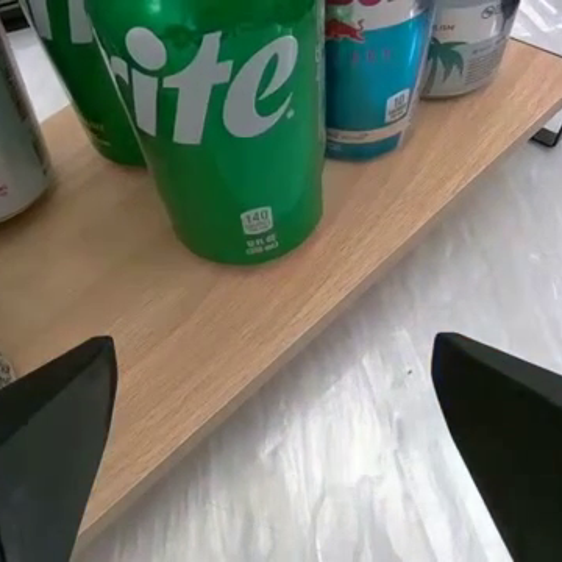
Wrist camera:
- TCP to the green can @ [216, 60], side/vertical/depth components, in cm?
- Left: 1.3 cm, then up: 6.3 cm, then forward: 3.9 cm.
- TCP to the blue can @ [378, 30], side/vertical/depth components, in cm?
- Right: 4.1 cm, then up: 7.6 cm, then forward: 9.5 cm.
